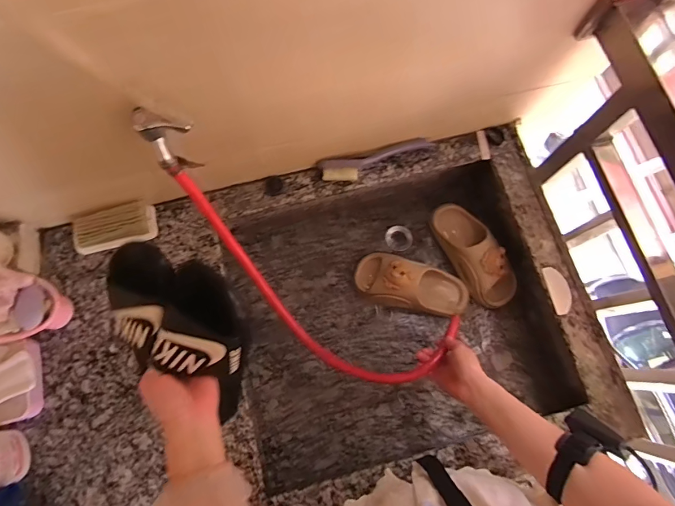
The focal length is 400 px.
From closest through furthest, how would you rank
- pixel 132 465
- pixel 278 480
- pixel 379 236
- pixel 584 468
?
pixel 584 468 < pixel 132 465 < pixel 278 480 < pixel 379 236

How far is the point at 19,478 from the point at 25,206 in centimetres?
41.4

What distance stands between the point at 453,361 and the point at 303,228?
16.79 inches

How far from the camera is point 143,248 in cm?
48.6

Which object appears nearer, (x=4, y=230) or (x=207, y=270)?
(x=207, y=270)

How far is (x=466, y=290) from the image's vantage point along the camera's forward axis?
33.74 inches

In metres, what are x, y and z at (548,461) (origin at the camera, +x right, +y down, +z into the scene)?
(0.261, 0.258, 0.500)

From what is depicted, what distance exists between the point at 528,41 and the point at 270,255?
627 mm

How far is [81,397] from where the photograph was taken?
0.652 metres

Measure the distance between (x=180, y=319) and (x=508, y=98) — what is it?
0.713 metres

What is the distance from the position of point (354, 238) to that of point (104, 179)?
0.498 metres

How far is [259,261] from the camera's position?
88.4 centimetres

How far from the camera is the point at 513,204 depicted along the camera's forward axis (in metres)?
0.766

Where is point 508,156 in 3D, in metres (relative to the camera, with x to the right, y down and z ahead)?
(0.335, -0.189, 0.791)

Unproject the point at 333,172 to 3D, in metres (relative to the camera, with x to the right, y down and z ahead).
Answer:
(-0.008, -0.150, 0.751)

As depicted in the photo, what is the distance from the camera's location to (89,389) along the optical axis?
2.145 ft

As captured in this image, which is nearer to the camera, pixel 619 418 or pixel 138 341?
pixel 138 341

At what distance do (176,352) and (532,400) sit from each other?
0.704 m

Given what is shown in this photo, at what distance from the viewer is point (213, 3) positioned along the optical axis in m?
0.452

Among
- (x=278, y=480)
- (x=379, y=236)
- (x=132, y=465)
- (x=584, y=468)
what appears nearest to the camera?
(x=584, y=468)

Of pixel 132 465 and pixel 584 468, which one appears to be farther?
pixel 132 465

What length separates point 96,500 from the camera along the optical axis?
0.613 metres

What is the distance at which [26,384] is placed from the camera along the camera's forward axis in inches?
24.26
